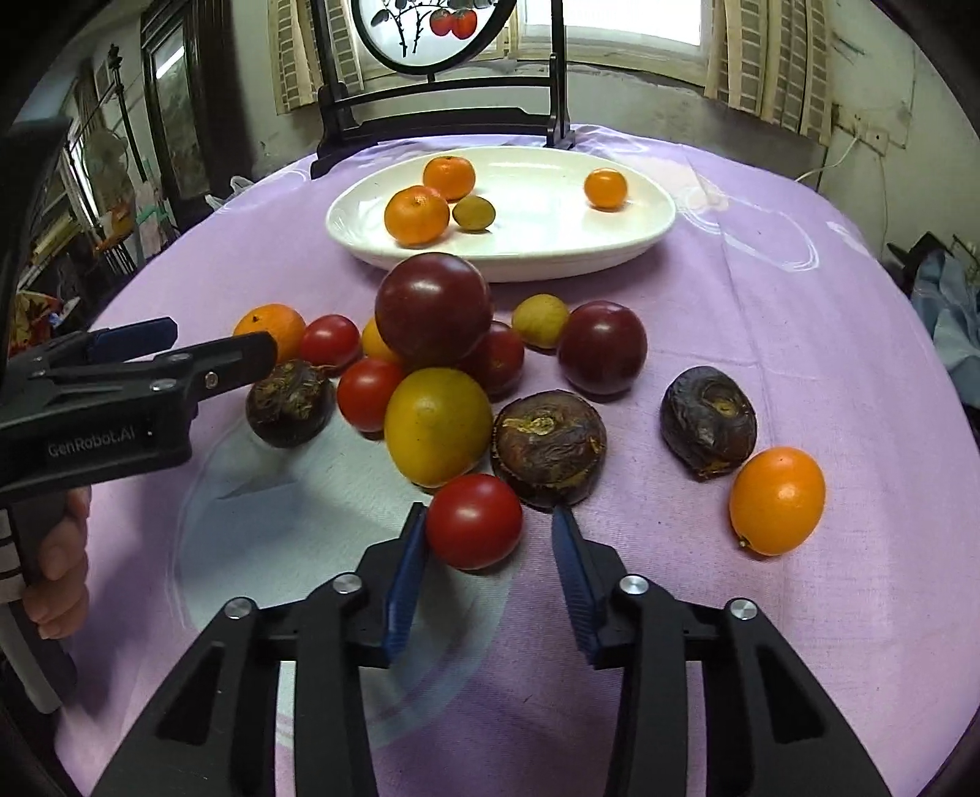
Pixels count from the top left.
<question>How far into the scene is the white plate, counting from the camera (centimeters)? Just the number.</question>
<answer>23.6</answer>
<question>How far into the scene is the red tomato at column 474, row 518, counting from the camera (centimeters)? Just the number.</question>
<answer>10.4</answer>
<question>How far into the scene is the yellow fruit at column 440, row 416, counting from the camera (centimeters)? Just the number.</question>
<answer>11.8</answer>
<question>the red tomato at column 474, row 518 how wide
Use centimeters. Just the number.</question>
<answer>2.9</answer>
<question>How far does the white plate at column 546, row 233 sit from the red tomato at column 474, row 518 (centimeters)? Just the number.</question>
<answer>20.7</answer>
